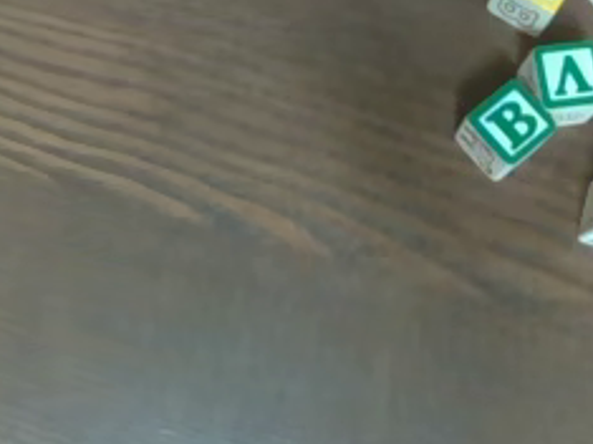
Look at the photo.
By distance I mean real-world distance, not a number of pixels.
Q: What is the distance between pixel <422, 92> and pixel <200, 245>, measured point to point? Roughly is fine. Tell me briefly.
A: It's about 13 centimetres.
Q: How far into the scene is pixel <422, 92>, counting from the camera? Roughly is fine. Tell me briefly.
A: Its depth is about 40 centimetres.
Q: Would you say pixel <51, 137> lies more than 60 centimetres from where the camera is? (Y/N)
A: N
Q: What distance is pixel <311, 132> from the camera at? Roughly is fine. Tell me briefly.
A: The camera is 40 centimetres from pixel <311, 132>.
